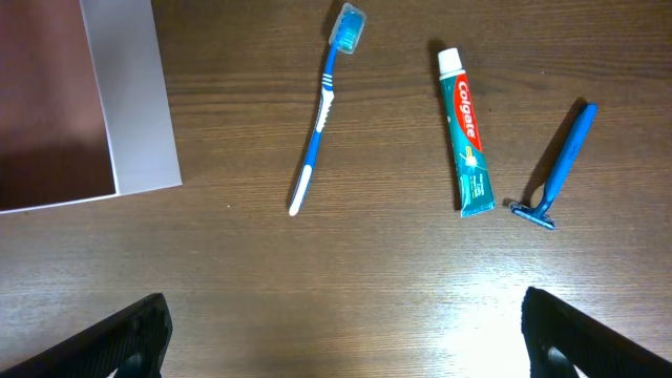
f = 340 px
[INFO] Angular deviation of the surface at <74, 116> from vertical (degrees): 90
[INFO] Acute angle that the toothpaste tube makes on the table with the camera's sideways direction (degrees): 78
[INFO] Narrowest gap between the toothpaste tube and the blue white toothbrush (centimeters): 7
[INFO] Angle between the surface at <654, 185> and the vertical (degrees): 90
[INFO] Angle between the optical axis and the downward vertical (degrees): 6
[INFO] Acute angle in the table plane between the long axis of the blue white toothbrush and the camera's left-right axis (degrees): 71
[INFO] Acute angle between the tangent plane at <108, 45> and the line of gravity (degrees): 0
